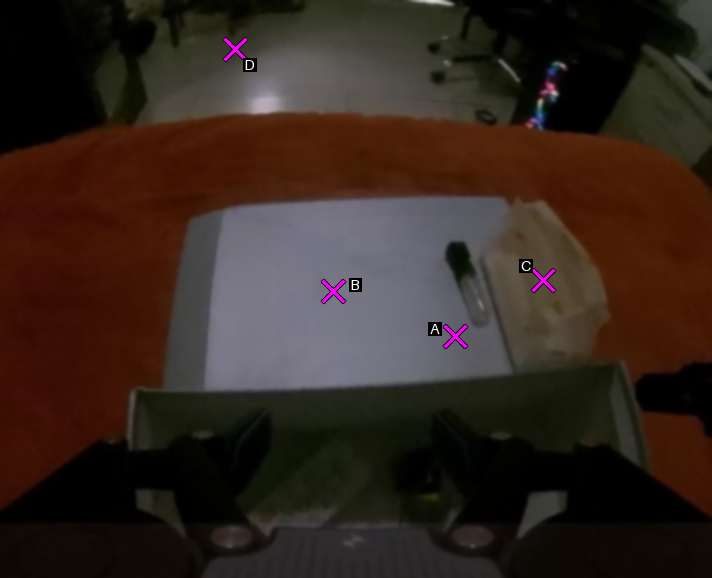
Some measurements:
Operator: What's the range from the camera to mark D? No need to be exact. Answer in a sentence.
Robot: In this image, the depth of mark D is roughly 1658 millimeters.
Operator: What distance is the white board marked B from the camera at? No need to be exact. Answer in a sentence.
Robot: From the viewpoint of this photo, the white board marked B is 407 millimeters away.
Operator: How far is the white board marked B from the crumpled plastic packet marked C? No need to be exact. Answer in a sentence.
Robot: From the white board marked B to the crumpled plastic packet marked C it is 199 millimeters.
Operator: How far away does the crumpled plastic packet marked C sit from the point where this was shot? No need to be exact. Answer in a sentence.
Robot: In this image, the depth of the crumpled plastic packet marked C is roughly 320 millimeters.
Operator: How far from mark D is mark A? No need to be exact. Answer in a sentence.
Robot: Taking depth into account, mark A and mark D are 1870 millimeters apart.
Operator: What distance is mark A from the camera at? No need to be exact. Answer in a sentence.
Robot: The z-distance from the camera to mark A is 385 millimeters.
